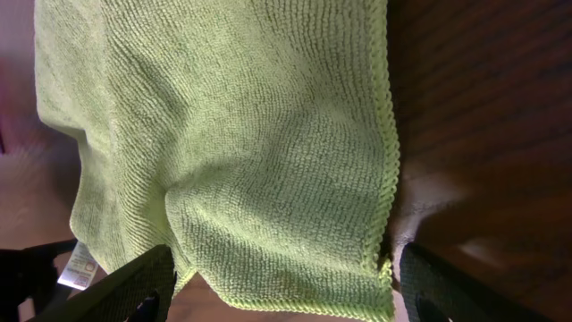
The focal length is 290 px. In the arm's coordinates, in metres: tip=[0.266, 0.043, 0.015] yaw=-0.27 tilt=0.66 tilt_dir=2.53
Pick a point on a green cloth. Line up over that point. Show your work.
Green cloth: pixel (217, 98)
Spot straight below the gripper: (295, 256)
Offset right in the picture ~ -0.056 m
Offset up in the picture ~ 0.053 m
Picture right, in the arm's axes = (cos(yaw), sin(yaw)) = (cos(-0.27), sin(-0.27)) = (0.964, -0.267)
Picture up, in the arm's axes = (-sin(yaw), cos(yaw)) = (0.267, 0.964)
Move = offset right * picture right + offset up * picture up = -0.056 * (0.964, -0.267) + 0.053 * (0.267, 0.964) = (-0.040, 0.066) m
New position = tip + move = (0.266, 0.043) + (-0.040, 0.066) = (0.226, 0.109) m
Length of the move = sqrt((-0.040)**2 + 0.066**2) = 0.077 m
Lined up before the move (within 0.02 m)? 0.077 >= 0.02, so no
